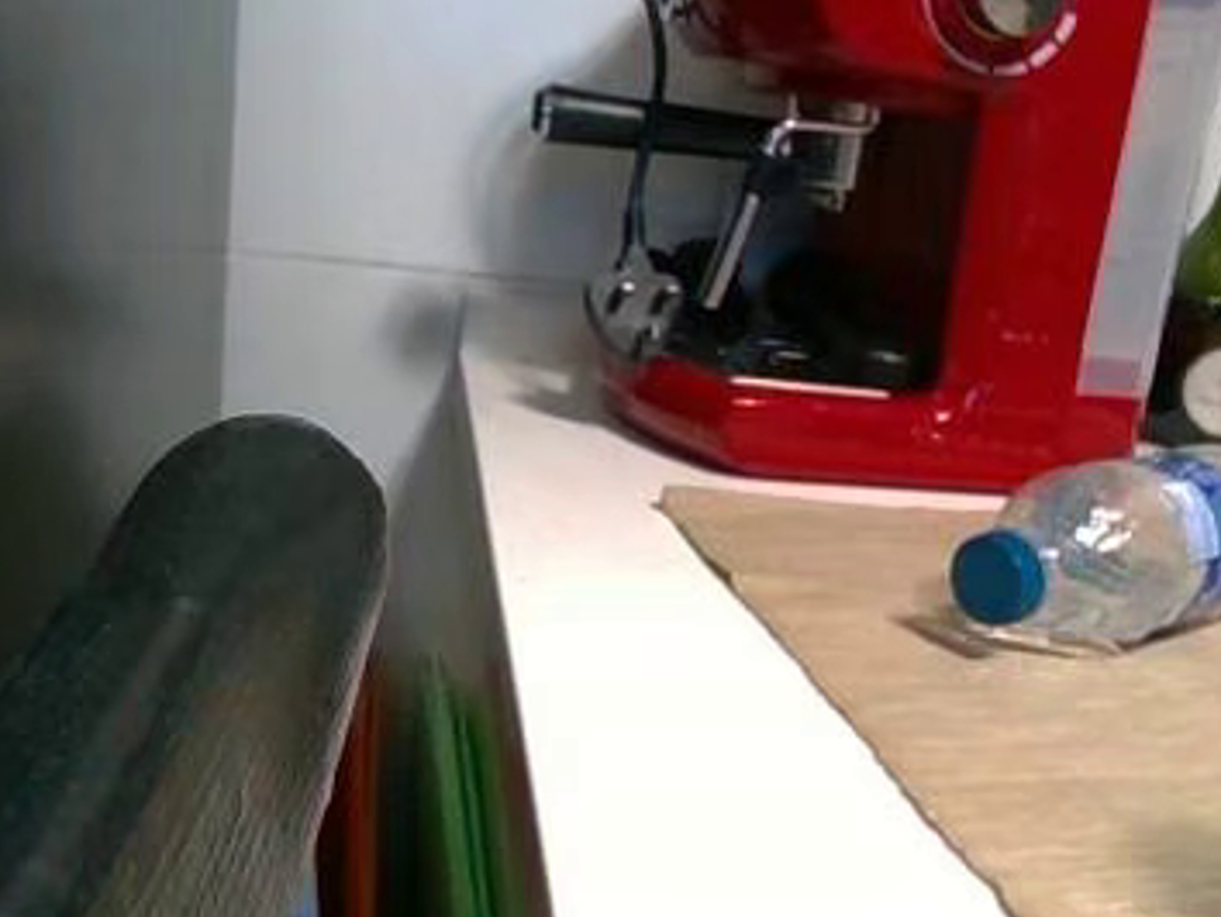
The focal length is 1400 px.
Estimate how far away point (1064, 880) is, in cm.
31.1
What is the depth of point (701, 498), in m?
0.562
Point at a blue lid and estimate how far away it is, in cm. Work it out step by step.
Location: (1001, 584)
Edge pixels: (953, 593), (1041, 563)
Span in the image = √((1041 - 953)² + (593 - 563)²) = 93 px
True span ≈ 2.9 cm
Depth = focal length · true span / span in the image = 1400 · 2.9 / 93 = 43.7 cm
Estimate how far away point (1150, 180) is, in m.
0.641
